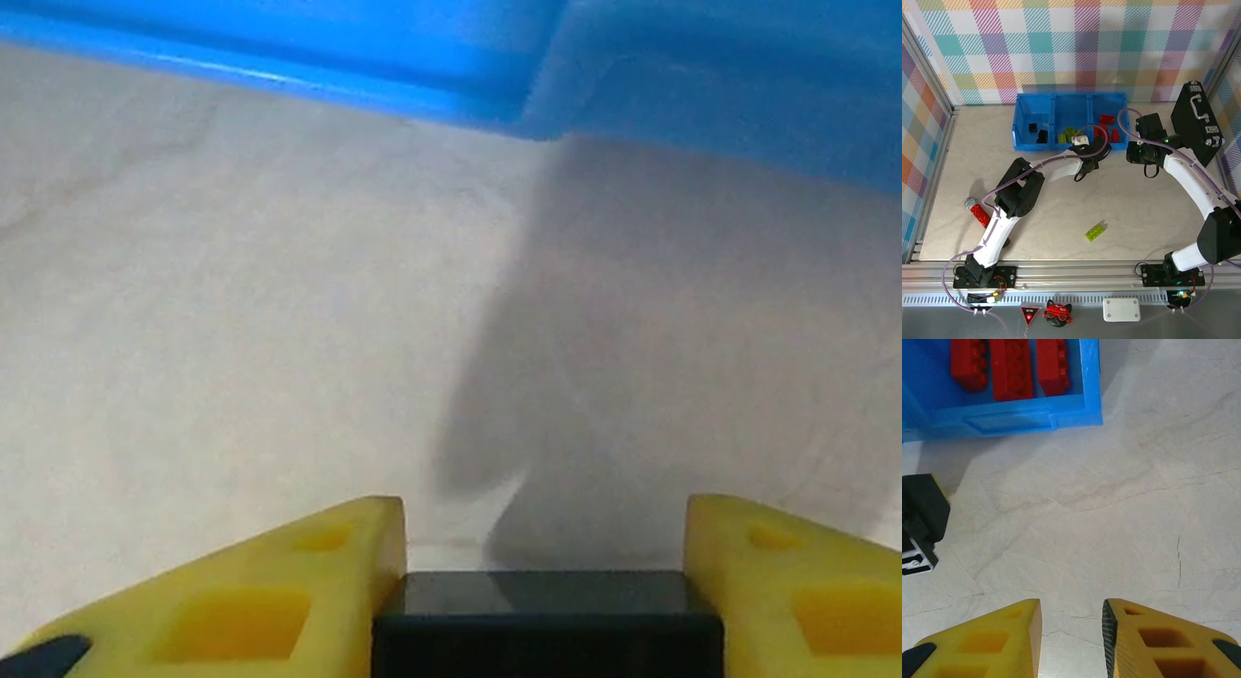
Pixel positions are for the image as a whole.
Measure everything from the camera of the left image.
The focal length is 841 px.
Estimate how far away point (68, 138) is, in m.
0.108
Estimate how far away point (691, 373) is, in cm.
10.6
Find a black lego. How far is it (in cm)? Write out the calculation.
Pixel: (549, 656)
Endpoints: (373, 656), (721, 656)
Apparent size = 721 - 373 = 348 px
True size ≈ 3.0 cm
Depth = focal length · true size / apparent size = 841 · 3.0 / 348 = 7.2 cm
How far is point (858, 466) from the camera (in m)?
0.104
